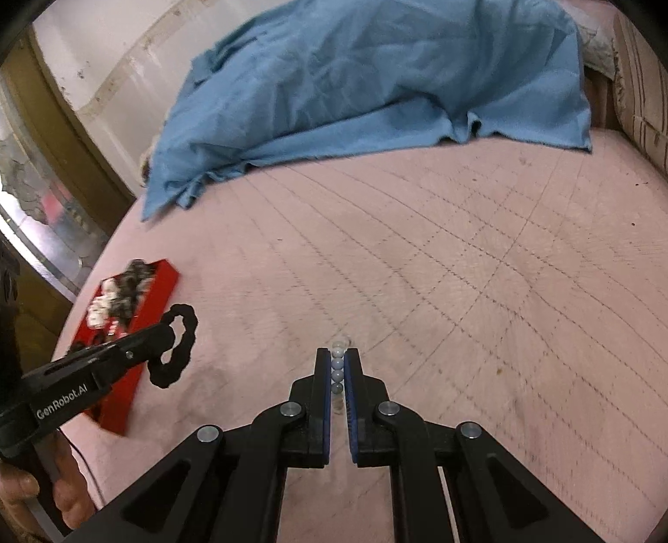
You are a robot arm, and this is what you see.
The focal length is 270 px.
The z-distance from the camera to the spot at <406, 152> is 345 millimeters.
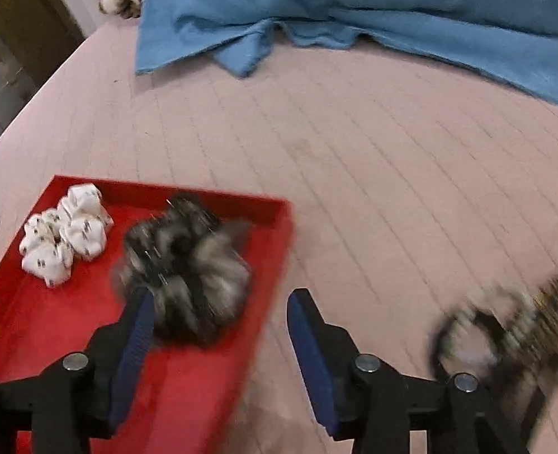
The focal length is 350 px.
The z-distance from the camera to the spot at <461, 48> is 308 millimeters.
